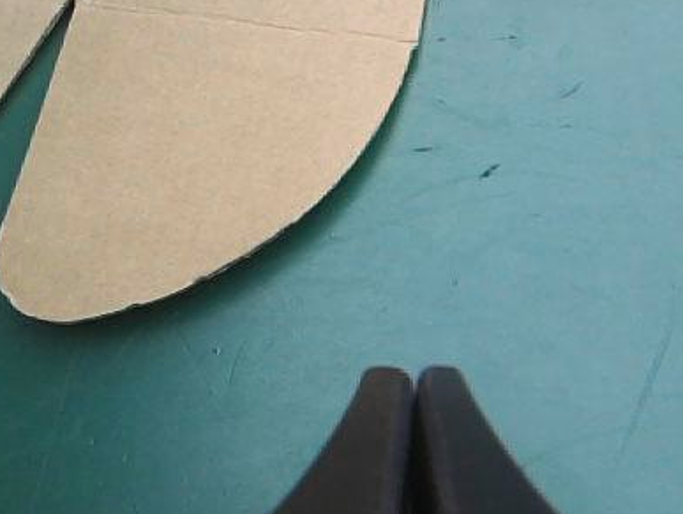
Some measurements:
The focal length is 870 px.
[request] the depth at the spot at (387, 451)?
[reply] Around 3.8 inches.
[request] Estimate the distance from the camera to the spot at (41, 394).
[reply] Around 8.6 inches.
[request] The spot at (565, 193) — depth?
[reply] Around 8.7 inches.
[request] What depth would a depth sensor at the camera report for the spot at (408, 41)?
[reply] Around 9.4 inches.
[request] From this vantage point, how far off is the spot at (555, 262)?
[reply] Around 8.5 inches.
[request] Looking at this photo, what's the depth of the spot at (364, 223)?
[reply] Around 8.9 inches.
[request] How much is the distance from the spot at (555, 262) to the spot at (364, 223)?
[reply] Around 2.0 inches.
